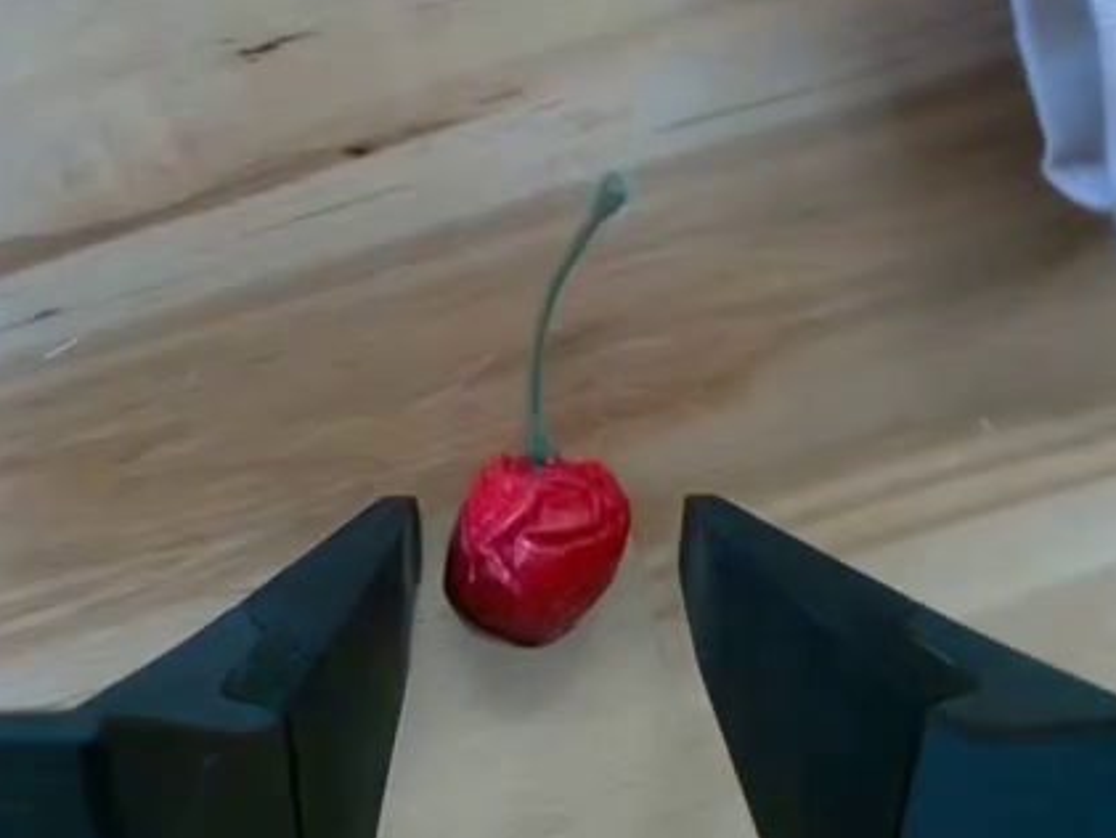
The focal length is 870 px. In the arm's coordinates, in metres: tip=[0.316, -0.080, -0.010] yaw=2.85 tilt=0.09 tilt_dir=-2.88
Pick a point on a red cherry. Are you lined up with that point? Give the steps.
Red cherry: pixel (536, 544)
Where the gripper would land: (551, 535)
Error right in the picture ≈ -0.003 m
Error up in the picture ≈ 0.004 m
Picture right, in the arm's axes = (cos(yaw), sin(yaw)) = (cos(2.85), sin(2.85)) = (-0.958, 0.287)
Picture up, in the arm's axes = (-sin(yaw), cos(yaw)) = (-0.287, -0.958)
Move = error right × picture right + error up × picture up = -0.003 × (-0.958, 0.287) + 0.004 × (-0.287, -0.958) = (0.002, -0.005) m
Target = tip + move = (0.316, -0.080) + (0.002, -0.005) = (0.318, -0.085) m
Distance to move = √(0.002² + (-0.005)²) = 0.005 m
Lined up (within 0.02 m)? 0.005 < 0.02, so yes
